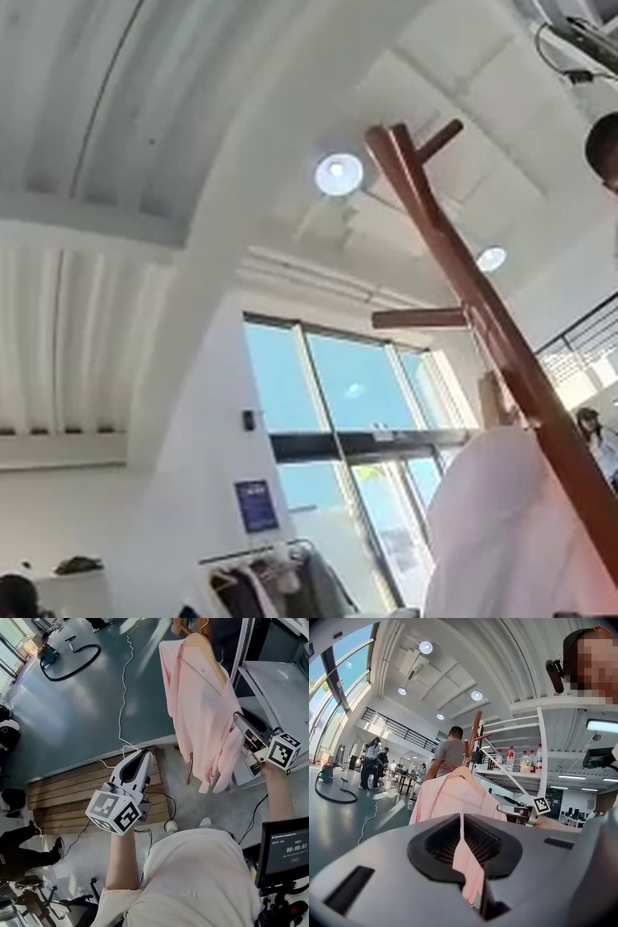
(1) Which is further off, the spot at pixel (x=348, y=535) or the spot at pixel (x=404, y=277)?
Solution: The spot at pixel (x=404, y=277)
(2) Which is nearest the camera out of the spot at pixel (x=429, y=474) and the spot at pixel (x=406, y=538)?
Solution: The spot at pixel (x=406, y=538)
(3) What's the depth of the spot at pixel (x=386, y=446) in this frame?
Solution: 4.52 meters
